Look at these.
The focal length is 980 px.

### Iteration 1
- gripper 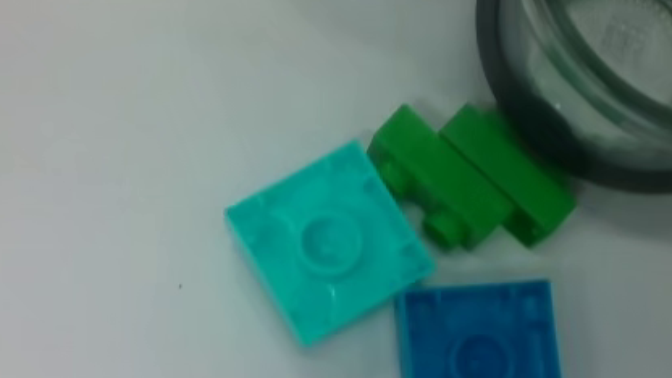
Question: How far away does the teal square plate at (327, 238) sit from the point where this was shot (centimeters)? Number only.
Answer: 19.6


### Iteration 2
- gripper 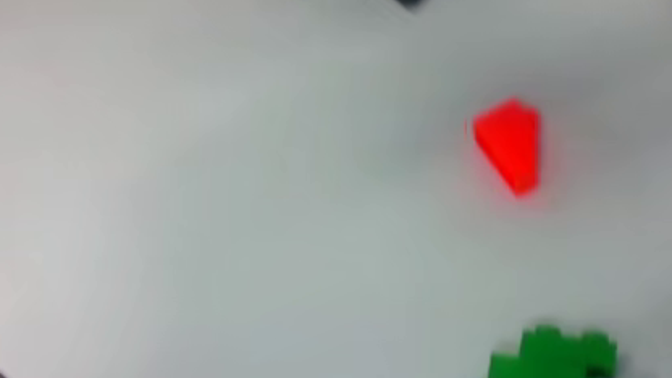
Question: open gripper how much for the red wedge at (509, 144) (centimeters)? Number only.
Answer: 2.4

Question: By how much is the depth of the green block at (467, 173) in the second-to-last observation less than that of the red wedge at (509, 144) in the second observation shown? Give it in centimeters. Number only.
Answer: 16.3

